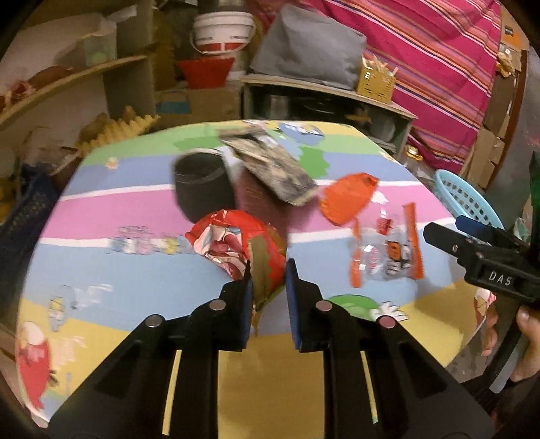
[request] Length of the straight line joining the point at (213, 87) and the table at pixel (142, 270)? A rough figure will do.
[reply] 75 cm.
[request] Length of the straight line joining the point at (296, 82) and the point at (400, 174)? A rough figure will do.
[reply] 57 cm.
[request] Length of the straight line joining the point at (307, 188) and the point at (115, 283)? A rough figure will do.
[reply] 23 cm.
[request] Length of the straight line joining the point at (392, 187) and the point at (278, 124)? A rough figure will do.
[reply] 29 cm.
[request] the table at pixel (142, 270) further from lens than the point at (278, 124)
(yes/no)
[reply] No.
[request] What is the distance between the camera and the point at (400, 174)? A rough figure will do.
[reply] 36 cm.
